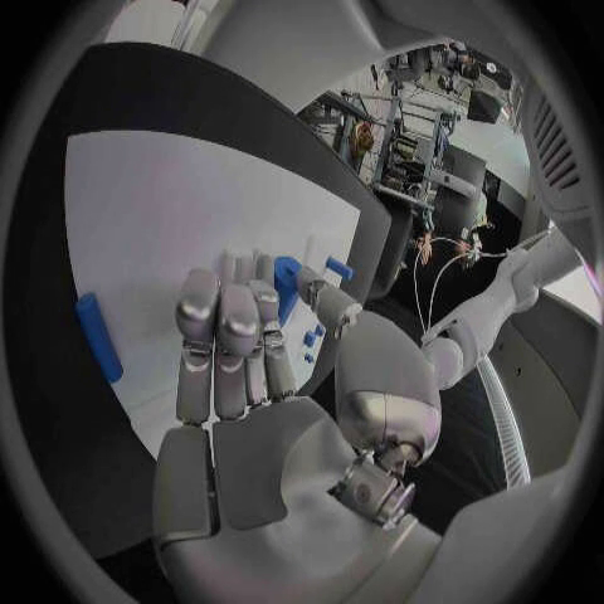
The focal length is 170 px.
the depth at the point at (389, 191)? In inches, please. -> The depth is 38.4 in.
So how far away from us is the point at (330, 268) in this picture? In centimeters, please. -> 25.4 cm, roughly.
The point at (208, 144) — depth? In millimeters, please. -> Depth: 80 mm.
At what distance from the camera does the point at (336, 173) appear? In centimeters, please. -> Looks like 19.8 cm.
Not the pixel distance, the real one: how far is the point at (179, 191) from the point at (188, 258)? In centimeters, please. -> That's roughly 3.7 cm.
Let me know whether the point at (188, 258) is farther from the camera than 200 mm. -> no
